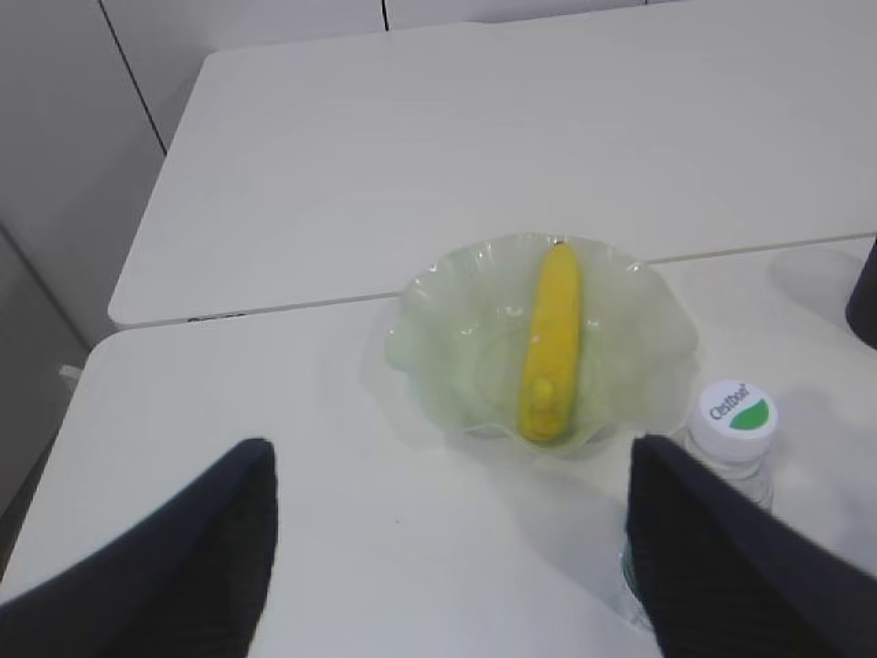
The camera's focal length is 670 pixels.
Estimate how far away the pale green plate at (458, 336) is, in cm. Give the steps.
Physical size ≈ 23.0 cm
Edges: (399, 307), (694, 374)
Size in pixels = √((694 − 399)² + (374 − 307)²) = 303 px
Depth = focal length × physical size / size in pixels = 670 × 23.0 / 303 = 50.9 cm
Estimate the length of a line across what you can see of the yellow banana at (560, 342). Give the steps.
Physical size ≈ 3.8 cm
Edges: (529, 339), (579, 345)
Size in pixels = √((579 − 529)² + (345 − 339)²) = 50 px
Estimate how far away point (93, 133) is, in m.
1.094
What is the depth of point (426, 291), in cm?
53.4
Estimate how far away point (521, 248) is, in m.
0.561
